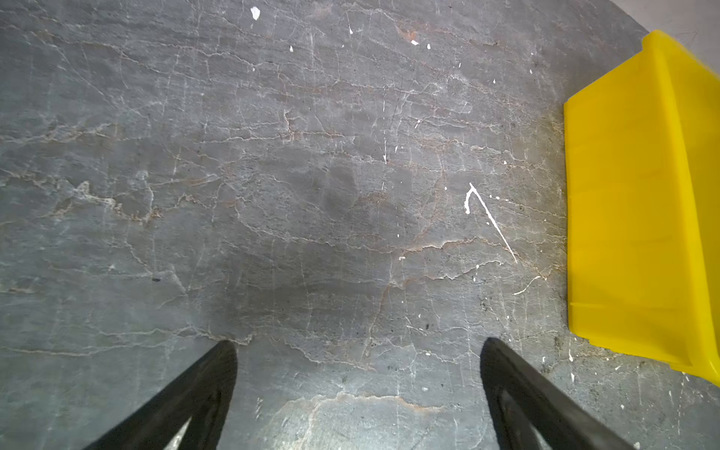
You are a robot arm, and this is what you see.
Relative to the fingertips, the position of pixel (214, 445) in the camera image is lower.
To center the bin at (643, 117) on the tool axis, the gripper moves 220 millimeters right and 65 millimeters up.
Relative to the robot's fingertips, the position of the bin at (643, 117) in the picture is higher.
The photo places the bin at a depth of 192 millimeters.
